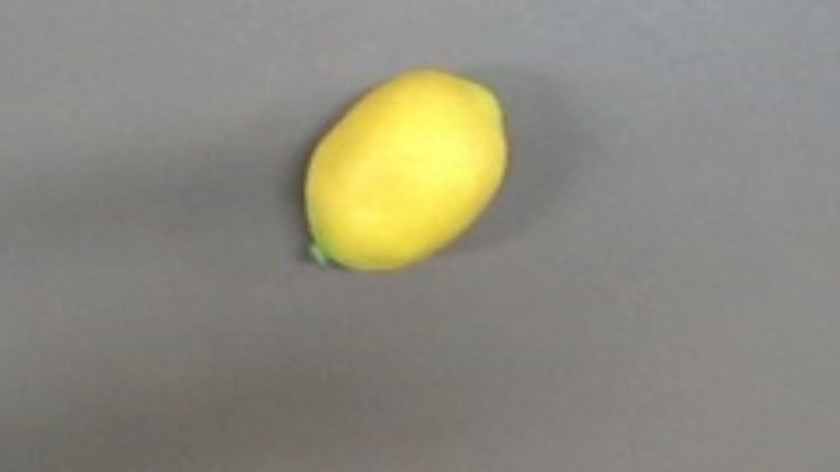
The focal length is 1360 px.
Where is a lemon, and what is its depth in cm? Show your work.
Position in the image: (404, 176)
Edges: (309, 169), (502, 169)
Size in the image = 502 − 309 = 193 px
True size ≈ 7.3 cm
Distance = focal length × true size / size in the image = 1360 × 7.3 / 193 = 51.4 cm
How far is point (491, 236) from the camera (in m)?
0.560
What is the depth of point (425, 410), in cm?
57.2
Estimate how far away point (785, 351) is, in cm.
56.6
